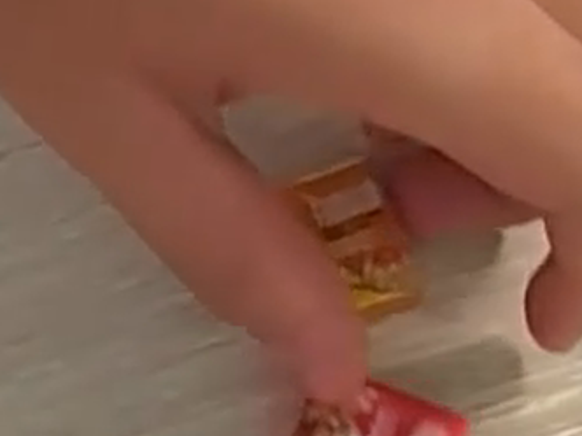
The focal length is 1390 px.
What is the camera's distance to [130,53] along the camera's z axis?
0.605 ft

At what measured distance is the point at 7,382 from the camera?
23.3 centimetres

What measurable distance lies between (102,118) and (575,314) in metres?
0.077

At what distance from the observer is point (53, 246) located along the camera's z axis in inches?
9.56

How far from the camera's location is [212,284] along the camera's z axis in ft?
0.680

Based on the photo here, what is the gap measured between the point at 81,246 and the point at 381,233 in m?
0.052

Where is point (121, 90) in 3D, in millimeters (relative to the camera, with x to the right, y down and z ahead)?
(-23, -17, 190)

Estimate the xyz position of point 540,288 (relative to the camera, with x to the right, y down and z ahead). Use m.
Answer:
(0.038, 0.011, 0.213)

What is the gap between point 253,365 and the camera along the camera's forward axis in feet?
0.762

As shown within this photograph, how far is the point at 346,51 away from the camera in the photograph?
0.582ft

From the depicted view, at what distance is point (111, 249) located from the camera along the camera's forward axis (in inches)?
9.50

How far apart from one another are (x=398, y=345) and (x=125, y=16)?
0.269ft

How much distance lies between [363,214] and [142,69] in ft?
0.200

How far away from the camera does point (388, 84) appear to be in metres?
0.179

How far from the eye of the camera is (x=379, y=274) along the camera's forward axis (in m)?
0.231

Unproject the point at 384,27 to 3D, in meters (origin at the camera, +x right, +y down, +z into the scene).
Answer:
(0.012, -0.024, 0.175)
